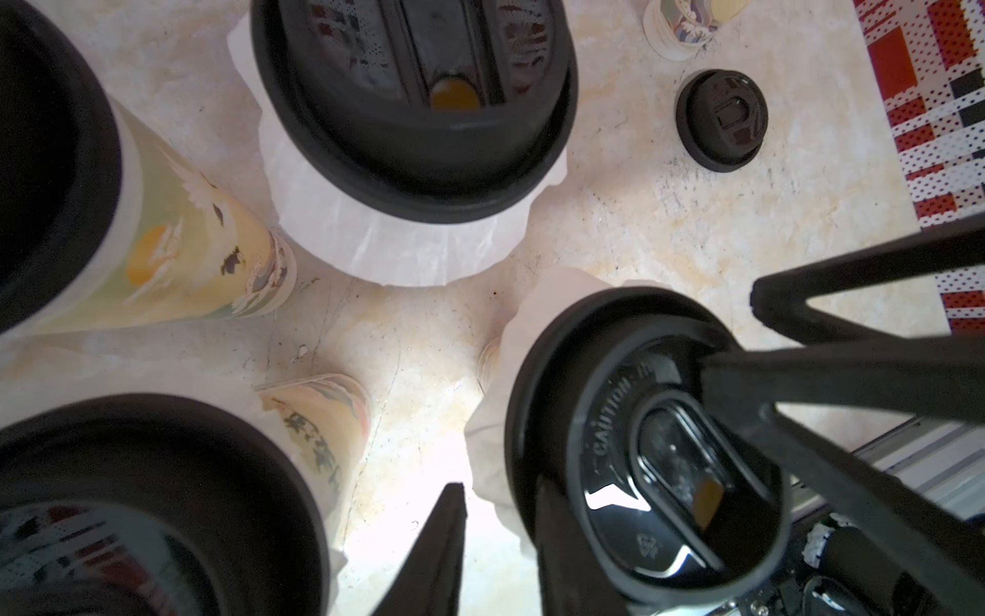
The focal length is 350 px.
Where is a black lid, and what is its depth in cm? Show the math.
Location: (723, 118)
Edges: (676, 121), (767, 121)
Size in the image = 767 - 676 = 91 px
Actual size ≈ 8.6 cm
Distance from the camera = focal length · actual size / size in the image = 350 · 8.6 / 91 = 33.1 cm
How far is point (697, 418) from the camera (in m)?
0.096
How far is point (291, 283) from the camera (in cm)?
24.2
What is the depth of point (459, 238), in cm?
10.0
